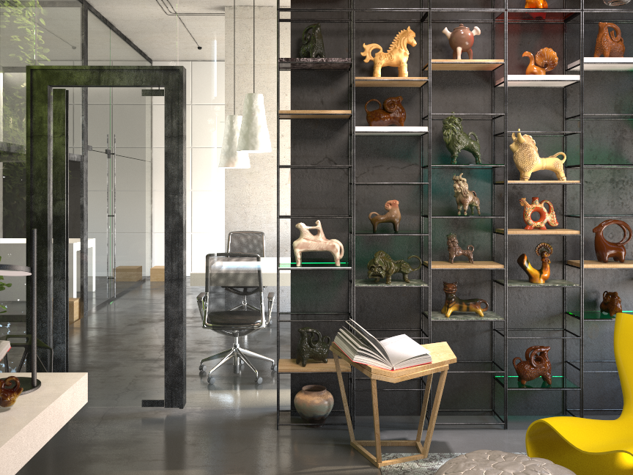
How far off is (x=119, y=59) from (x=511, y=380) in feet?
11.5

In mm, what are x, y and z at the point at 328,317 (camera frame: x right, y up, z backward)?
(83, -547, -4540)

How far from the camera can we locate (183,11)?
4424mm

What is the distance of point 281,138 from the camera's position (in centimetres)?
451

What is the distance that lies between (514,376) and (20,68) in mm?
4055

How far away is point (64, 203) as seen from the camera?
14.7ft

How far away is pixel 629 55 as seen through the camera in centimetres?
447

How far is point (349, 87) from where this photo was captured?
14.5 feet

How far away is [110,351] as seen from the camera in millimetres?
4607

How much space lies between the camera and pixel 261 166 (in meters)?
4.52

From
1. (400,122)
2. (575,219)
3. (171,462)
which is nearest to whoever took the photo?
(171,462)

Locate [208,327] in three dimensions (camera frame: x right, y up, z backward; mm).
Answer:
(-758, -626, -4587)

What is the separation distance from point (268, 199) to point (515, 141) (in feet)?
5.65

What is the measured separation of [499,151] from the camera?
449 cm

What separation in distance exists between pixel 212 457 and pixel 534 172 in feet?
9.22

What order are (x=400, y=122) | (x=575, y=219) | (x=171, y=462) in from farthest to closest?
(x=575, y=219) → (x=400, y=122) → (x=171, y=462)

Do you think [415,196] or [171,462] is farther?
[415,196]

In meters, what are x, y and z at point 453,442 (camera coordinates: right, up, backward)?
(0.85, -1.27, -4.14)

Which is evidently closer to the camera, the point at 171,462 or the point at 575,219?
the point at 171,462

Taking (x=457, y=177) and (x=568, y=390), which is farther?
(x=568, y=390)

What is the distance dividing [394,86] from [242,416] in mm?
2509

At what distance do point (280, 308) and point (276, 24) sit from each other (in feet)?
6.54

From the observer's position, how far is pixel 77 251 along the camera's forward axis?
455 cm
